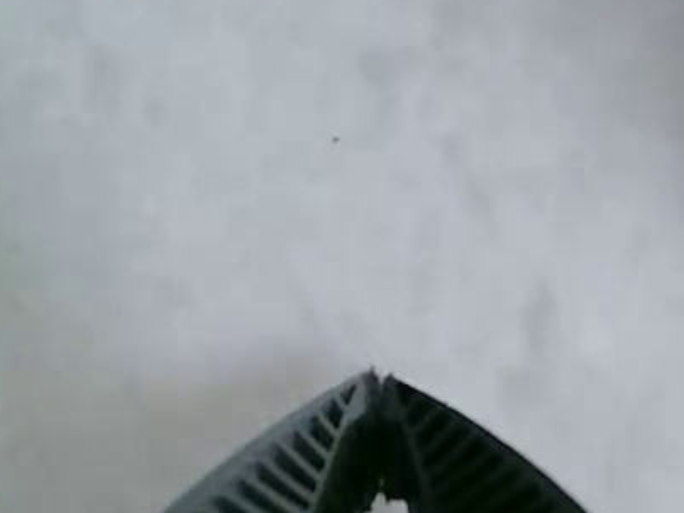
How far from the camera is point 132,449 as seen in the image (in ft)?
0.48

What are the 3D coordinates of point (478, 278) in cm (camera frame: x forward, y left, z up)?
(13.8, -2.5, -0.4)

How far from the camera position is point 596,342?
0.437 feet

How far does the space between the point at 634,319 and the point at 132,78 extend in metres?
0.10

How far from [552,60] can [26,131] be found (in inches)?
3.99

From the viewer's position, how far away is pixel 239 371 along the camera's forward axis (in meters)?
0.14

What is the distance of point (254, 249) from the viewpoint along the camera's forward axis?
145 mm

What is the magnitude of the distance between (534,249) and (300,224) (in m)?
0.04

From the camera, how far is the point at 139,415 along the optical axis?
0.479 ft

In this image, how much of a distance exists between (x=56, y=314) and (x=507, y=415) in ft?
0.28

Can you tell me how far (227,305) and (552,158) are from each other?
0.215 feet

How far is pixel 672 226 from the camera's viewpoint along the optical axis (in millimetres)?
130

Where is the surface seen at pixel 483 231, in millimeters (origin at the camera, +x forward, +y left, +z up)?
(136, -25, 5)

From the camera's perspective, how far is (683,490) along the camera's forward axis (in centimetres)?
12.9

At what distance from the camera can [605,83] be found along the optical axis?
0.447 ft

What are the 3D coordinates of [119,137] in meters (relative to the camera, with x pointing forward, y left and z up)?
(0.151, 0.042, 0.023)

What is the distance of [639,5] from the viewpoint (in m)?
0.14

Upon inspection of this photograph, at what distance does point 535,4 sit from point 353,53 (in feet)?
0.12
